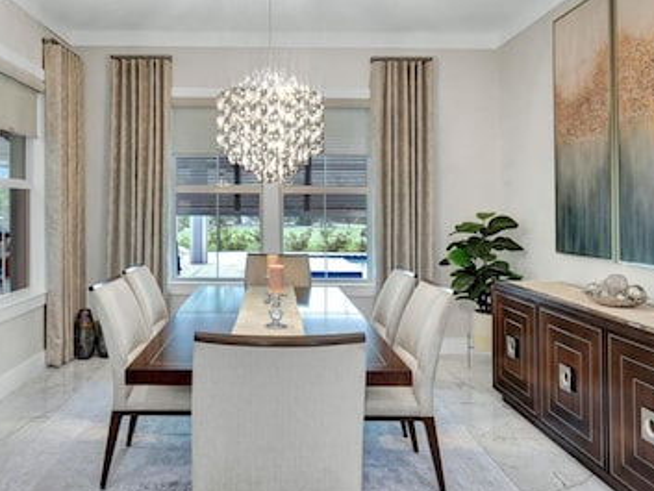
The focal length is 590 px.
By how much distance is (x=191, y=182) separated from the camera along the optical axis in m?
5.49

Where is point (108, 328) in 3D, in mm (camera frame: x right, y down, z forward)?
(-972, 366, 2526)

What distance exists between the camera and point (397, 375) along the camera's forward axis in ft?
7.17

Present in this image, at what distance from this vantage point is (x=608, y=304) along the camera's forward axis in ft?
10.5

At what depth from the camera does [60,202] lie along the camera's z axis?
4445 millimetres

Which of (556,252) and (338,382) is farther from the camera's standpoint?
(556,252)

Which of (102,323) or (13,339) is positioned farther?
(13,339)

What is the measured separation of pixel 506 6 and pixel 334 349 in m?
3.86

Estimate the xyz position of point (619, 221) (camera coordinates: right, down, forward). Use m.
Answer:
(1.68, -0.15, 3.60)

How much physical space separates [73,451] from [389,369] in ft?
6.18

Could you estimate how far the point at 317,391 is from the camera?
1795mm

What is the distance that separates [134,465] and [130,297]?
2.75 ft

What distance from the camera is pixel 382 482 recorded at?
285 cm

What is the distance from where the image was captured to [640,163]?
3366mm

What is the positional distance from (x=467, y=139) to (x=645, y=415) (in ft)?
10.6

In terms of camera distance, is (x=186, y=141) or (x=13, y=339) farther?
(x=186, y=141)

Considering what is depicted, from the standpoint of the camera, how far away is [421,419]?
2742 millimetres

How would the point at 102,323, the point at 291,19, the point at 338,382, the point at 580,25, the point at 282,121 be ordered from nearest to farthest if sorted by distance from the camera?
the point at 338,382, the point at 102,323, the point at 282,121, the point at 580,25, the point at 291,19

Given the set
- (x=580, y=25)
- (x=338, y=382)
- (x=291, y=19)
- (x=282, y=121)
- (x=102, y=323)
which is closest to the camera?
(x=338, y=382)

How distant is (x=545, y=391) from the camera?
3517mm

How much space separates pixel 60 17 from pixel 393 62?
2.88 meters

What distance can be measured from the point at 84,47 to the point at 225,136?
248 cm

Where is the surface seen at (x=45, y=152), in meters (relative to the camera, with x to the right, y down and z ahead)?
(-2.26, -0.74, 4.44)
